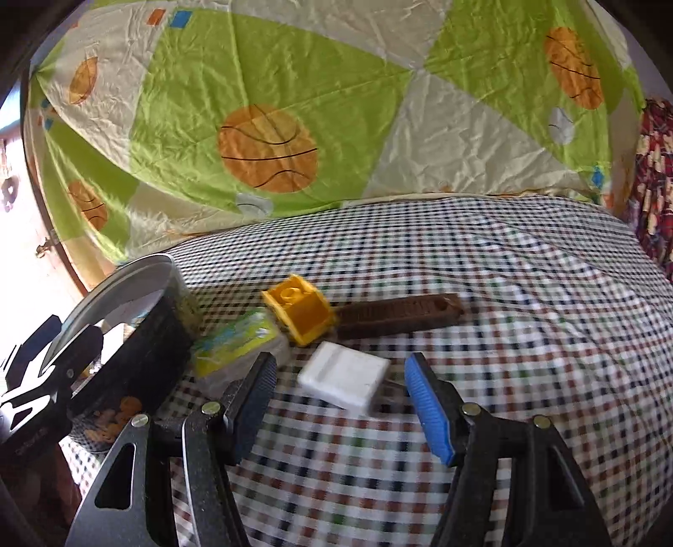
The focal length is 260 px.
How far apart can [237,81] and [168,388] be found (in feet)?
1.320

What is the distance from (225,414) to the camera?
0.229ft

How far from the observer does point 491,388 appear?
138mm

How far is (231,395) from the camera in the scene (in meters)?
0.081

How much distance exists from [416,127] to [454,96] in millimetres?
79

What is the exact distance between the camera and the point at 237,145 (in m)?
0.335

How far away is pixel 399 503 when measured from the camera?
0.098 meters

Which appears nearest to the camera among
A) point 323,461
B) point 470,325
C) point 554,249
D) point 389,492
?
point 389,492

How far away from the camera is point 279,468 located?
4.96 inches

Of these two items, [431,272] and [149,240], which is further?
[149,240]

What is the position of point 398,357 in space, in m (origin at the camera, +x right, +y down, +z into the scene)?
(0.042, 0.048, 0.176)

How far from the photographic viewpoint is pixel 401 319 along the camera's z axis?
0.188 m

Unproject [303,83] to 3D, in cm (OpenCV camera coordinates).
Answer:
(-5.0, -28.6, 27.2)

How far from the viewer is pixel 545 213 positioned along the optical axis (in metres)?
0.277

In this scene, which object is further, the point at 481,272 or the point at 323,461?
the point at 481,272

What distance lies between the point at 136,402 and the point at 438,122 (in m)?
0.476

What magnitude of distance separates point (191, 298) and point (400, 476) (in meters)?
0.260

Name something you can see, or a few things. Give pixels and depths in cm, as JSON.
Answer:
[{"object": "white block", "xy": [345, 379], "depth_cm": 14.8}, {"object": "desk", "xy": [525, 295], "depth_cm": 18.9}]
